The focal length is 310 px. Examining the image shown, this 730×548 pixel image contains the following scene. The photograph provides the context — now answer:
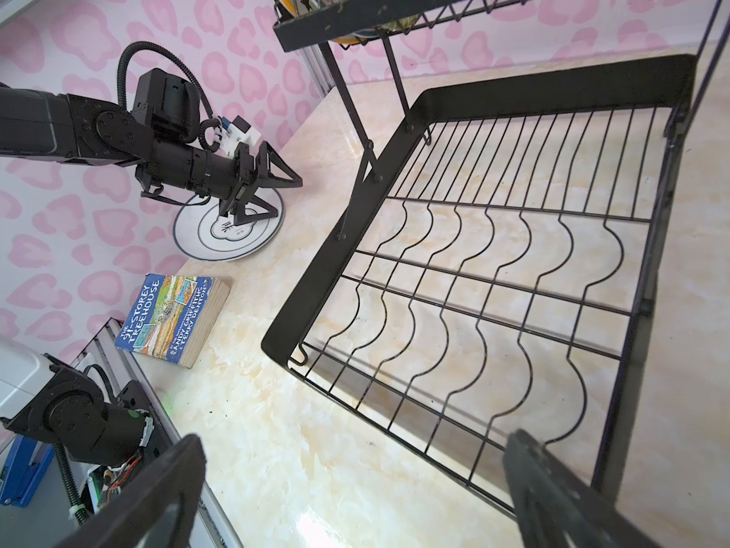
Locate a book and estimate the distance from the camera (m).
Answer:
[174,318], 0.478 m

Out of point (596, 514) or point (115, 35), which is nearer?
point (596, 514)

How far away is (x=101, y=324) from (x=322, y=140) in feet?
1.901

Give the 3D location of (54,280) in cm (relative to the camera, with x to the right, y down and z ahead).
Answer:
(-56.7, 1.1, 53.3)

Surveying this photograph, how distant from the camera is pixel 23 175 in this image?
0.474 meters

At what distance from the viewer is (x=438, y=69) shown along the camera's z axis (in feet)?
2.070

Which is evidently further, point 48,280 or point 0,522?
point 48,280

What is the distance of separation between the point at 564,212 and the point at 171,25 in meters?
0.724

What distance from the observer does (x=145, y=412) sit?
40.9cm

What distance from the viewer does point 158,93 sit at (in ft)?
1.228

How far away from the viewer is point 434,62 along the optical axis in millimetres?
626

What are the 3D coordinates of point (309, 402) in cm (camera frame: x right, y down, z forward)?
(-6.2, 13.4, 33.8)

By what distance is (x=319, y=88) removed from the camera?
827 millimetres

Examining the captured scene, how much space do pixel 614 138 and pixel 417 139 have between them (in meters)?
0.237

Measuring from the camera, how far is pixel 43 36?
17.77 inches

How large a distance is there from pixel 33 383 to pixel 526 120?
24.88 inches

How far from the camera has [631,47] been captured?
0.449 meters

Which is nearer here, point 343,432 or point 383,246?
point 343,432
